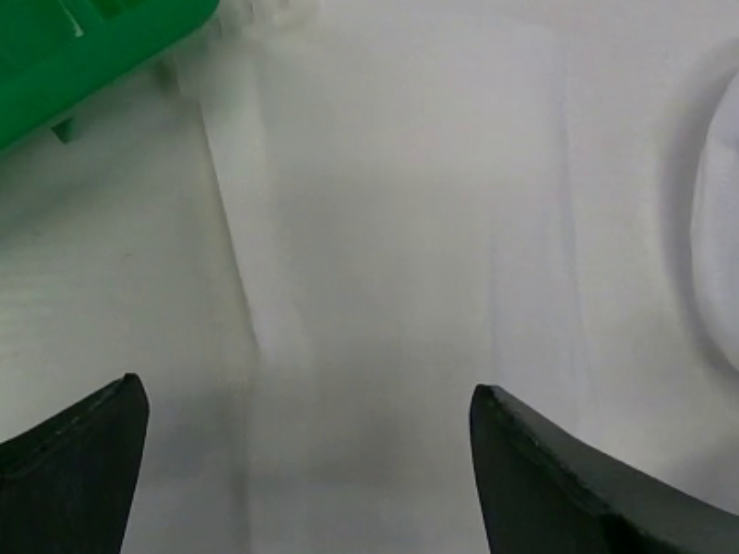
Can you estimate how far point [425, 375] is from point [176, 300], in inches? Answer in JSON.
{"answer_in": 3.7}

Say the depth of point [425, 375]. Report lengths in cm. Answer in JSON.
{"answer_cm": 26.1}

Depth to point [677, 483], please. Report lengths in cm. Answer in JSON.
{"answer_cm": 30.9}

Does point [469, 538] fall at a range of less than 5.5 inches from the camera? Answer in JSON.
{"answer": false}

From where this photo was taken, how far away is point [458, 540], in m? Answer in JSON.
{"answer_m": 0.258}

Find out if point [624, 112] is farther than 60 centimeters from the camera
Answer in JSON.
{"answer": false}

